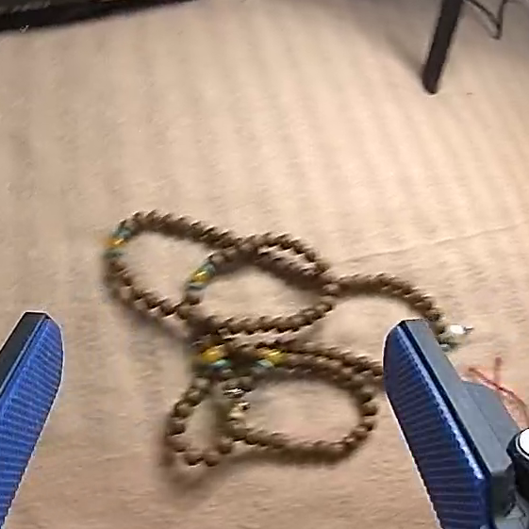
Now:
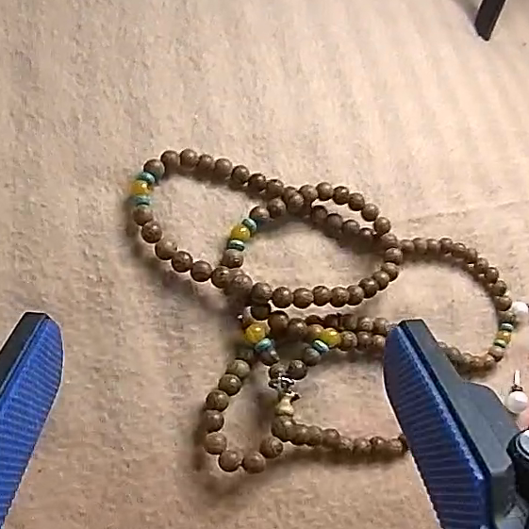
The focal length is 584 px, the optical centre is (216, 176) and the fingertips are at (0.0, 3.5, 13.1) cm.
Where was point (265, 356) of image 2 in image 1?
[220, 374]
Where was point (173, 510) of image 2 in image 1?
[147, 499]
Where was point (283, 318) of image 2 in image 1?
[234, 343]
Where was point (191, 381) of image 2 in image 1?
[161, 395]
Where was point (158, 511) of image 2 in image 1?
[136, 499]
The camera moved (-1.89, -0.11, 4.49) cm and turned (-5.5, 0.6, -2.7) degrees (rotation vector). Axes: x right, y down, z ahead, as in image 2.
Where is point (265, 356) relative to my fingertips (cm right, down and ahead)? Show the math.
In image 1: (220, 374)
Lens distortion: small
With the camera's turn undone = (220, 374) rotated by (5.5, -0.6, 2.7) degrees = (206, 313)
Parallax in x = 206 − 265 = -59 px
Pixels from centre = 206 − 216 = -10 px
Depth = (focal length × move right − pixels from centre × move ahead) / parallax = (584 × (-1.89) − (-10) × 4.49) / (-59) = (-1103.76 − (-44.9)) / (-59) = -1058.86 / (-59) = 17.9 cm
Right of the camera ≈ 1.6 cm
Down from the camera ≈ 5.8 cm
From the fingertips = (right, down, depth) − fingertips = (1.6, 5.8, 17.9) − (0.0, 3.5, 13.1) = (1.6, 2.3, 4.8) cm
Between the fingers? no
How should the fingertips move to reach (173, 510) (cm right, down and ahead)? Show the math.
In image 1: (147, 499)
Lens distortion: significant, but it mostly cancels in the depth
With the camera's turn undone = (147, 499) rotated by (5.5, -0.6, 2.7) degrees = (131, 426)
Parallax in y = 426 − 510 = -84 px
Pixels from centre = 426 − 176 = 250 px
Depth = (focal length × move down − pixels from centre × move ahead) / parallax = (584 × (-0.11) − 250 × 4.49) / (-84) = (-64.24 − 1122.5) / (-84) = -1186.74 / (-84) = 14.1 cm
Right of the camera ≈ -1.2 cm
Down from the camera ≈ 9.2 cm
From the fingertips = (right, down, depth) − fingertips = (-1.2, 9.2, 14.1) − (0.0, 3.5, 13.1) = (-1.2, 5.7, 1.0) cm
Between the fingers? no
